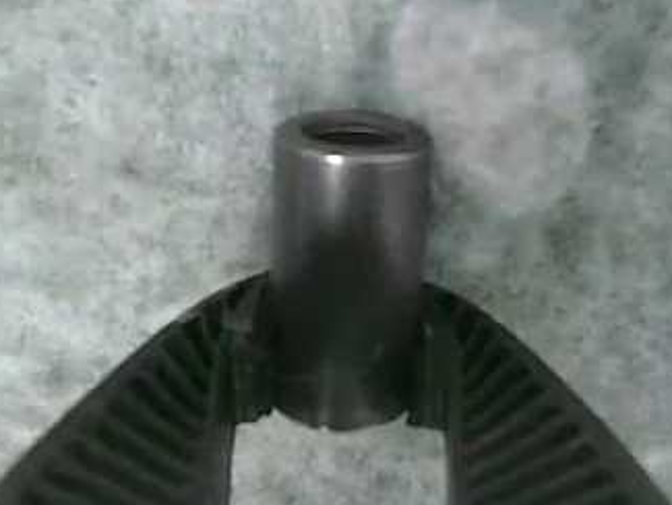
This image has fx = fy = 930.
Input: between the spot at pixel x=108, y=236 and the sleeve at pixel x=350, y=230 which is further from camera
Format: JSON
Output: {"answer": "spot at pixel x=108, y=236"}
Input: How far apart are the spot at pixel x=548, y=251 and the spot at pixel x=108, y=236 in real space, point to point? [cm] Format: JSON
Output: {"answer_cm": 6.1}
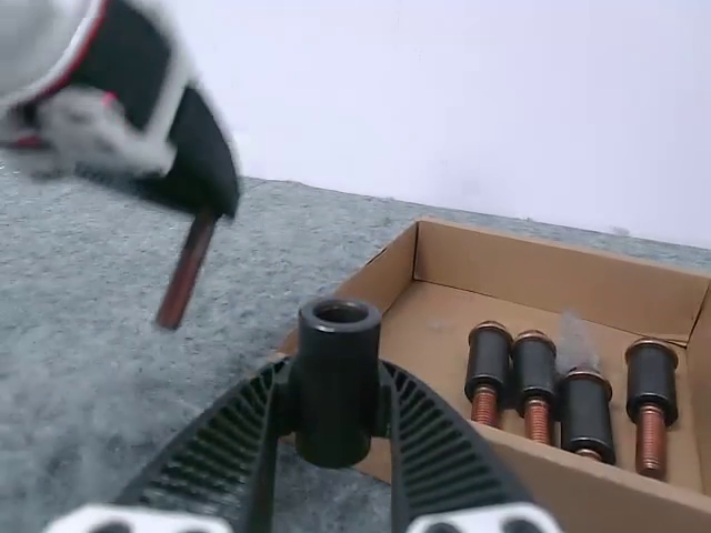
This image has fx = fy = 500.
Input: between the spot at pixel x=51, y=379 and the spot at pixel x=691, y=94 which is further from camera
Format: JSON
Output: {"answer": "spot at pixel x=691, y=94"}
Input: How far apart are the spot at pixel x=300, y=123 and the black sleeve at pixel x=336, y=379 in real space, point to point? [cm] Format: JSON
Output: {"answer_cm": 40.9}
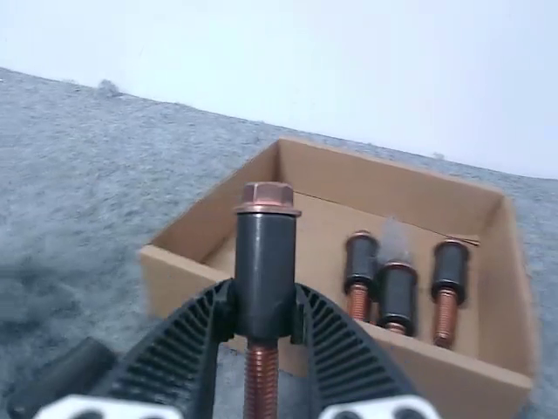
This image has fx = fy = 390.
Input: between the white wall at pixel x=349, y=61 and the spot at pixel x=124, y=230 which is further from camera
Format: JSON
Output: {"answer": "white wall at pixel x=349, y=61"}
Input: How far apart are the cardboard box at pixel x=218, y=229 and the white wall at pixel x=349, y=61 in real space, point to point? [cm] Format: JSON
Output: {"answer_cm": 24.8}
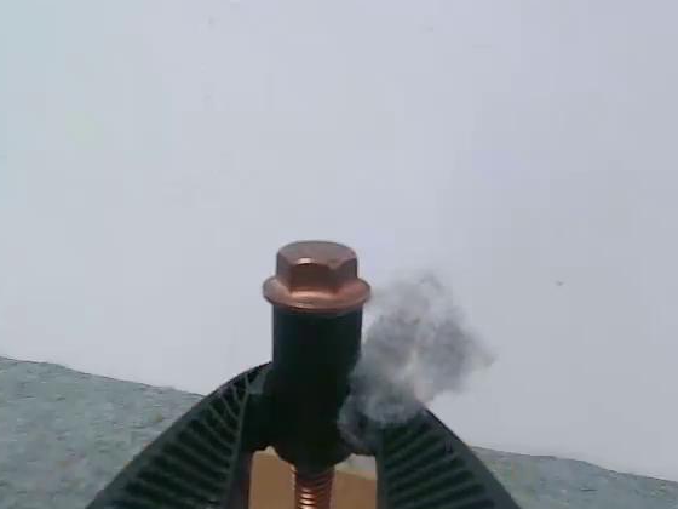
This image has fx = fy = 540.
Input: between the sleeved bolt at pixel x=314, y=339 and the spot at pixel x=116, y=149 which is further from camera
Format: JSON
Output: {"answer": "spot at pixel x=116, y=149"}
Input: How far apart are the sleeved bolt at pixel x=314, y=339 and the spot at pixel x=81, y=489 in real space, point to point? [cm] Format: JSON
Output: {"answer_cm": 27.1}
